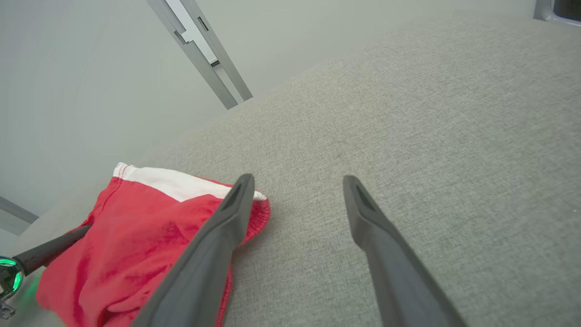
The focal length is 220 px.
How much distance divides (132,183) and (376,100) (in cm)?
31.4

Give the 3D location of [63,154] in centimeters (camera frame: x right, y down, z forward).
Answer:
(-75.6, -2.9, 71.7)

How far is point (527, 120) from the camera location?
0.476 ft

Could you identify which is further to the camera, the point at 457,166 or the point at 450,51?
the point at 450,51

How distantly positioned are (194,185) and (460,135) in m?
0.230

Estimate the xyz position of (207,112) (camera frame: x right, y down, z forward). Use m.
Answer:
(-0.264, -0.161, 0.714)

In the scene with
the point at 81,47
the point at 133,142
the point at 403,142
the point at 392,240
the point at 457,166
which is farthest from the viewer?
the point at 133,142

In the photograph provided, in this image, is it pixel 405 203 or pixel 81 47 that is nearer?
pixel 405 203

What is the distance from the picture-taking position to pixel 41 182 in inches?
30.23

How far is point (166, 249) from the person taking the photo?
169 millimetres

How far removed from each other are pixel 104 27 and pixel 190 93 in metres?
0.250

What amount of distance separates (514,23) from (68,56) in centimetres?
90.5

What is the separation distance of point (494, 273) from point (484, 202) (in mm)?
40

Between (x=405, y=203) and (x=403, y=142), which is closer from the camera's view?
(x=405, y=203)

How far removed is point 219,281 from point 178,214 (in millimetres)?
120

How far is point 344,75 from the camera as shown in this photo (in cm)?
29.0

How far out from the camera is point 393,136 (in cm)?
18.3

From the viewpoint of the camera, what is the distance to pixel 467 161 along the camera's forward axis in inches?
5.66

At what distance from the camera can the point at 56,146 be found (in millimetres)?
699

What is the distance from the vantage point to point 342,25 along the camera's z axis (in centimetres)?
60.9

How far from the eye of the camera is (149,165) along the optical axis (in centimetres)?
36.0

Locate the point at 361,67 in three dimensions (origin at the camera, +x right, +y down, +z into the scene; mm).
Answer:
(93, -122, 287)

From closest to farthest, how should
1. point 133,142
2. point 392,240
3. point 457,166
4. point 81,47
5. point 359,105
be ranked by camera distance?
1. point 392,240
2. point 457,166
3. point 359,105
4. point 81,47
5. point 133,142
